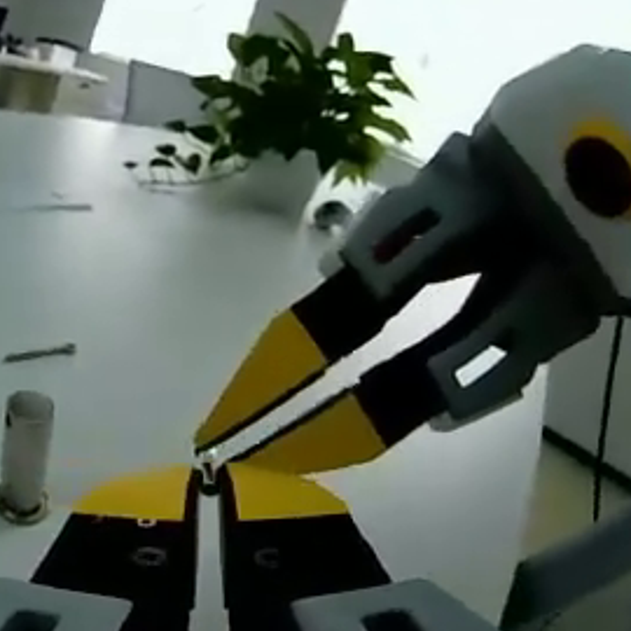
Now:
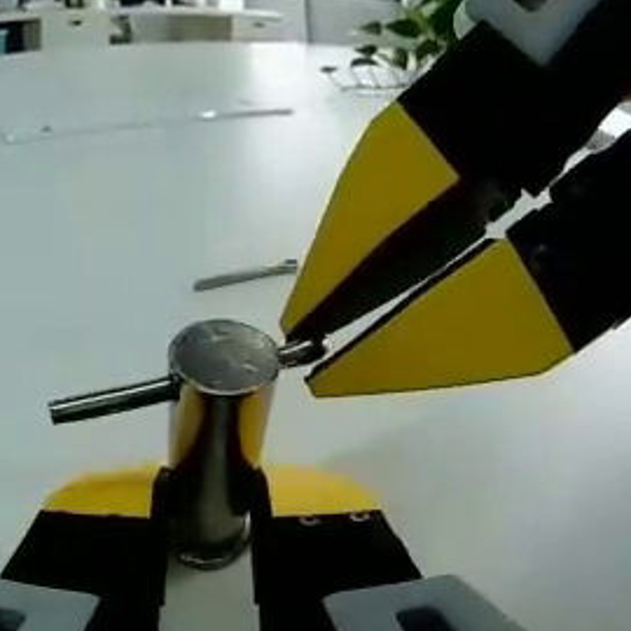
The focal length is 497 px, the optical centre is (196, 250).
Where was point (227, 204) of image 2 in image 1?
[34, 294]
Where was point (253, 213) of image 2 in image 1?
[52, 303]
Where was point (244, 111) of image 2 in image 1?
[54, 204]
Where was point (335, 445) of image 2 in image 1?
[98, 461]
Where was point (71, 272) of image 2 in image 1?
out of view
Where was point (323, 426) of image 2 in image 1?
[91, 450]
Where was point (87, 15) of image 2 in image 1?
out of view
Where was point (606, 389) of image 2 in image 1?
hidden
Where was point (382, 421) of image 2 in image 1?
[128, 450]
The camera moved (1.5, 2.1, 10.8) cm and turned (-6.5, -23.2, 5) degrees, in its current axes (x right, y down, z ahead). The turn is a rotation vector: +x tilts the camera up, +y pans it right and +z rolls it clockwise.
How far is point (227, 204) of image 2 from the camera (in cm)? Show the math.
Match in image 1: (34, 294)
Lens distortion: too large to triangulate
Depth by eye ≈ 29.1 cm
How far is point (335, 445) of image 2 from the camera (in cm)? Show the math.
Match in image 1: (98, 461)
Lens distortion: too large to triangulate
Depth by eye ≈ 14.2 cm
